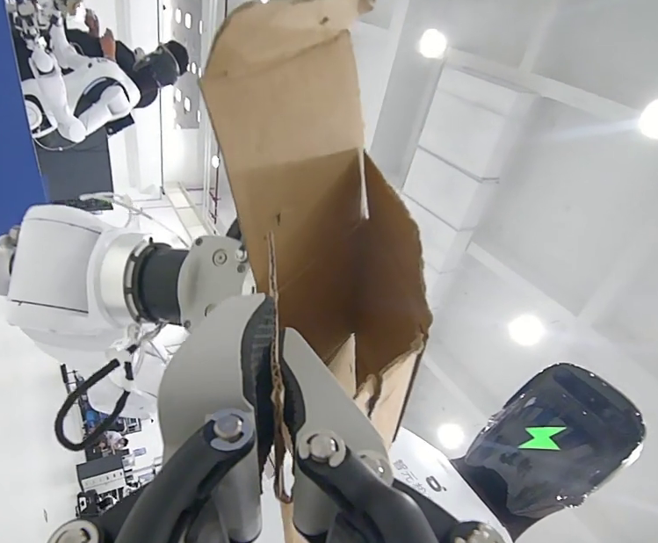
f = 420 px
Prompt: I'm wondering how far the spot at column 620, row 68 is from the spot at column 180, row 214. Use inches.
Response: Approximately 223.6 inches

Prompt: Tell me which of the spot at column 240, row 429 and the spot at column 180, row 214 is more distant from the lens.
Response: The spot at column 180, row 214

Prompt: In three-dimensional space, how far apart are the spot at column 207, row 478 and the spot at column 159, row 57, in inches?
Response: Approximately 102.0 inches

Prompt: What's the distance between the spot at column 316, row 430 and the spot at column 240, row 429, in inches?
Response: Approximately 0.7 inches

Prompt: What is the depth value of the spot at column 15, row 310, in inches?
Response: Approximately 11.6 inches

Prompt: Nearer to camera: the spot at column 159, row 57, or the spot at column 316, row 430?
Response: The spot at column 316, row 430

Prompt: How far back from the lens is the spot at column 620, row 68, in inches?
Response: Approximately 134.5 inches

Prompt: How far off is the spot at column 207, row 478 from whoever took this picture, in inches?
Response: Approximately 2.9 inches

